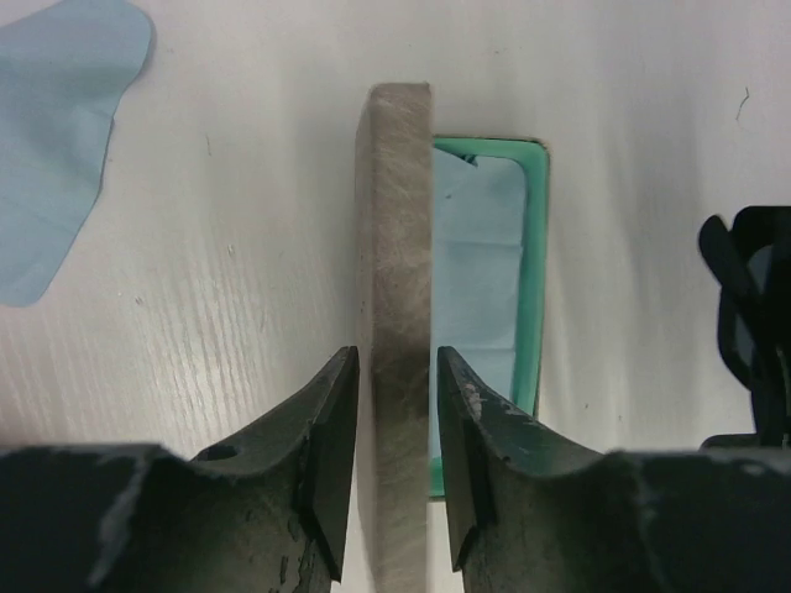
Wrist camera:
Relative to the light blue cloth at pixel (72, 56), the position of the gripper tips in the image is lower.
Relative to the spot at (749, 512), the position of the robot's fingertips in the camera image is higher.
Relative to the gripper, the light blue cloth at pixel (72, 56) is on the left.
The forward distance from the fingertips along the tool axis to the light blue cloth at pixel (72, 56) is 3.9 inches.
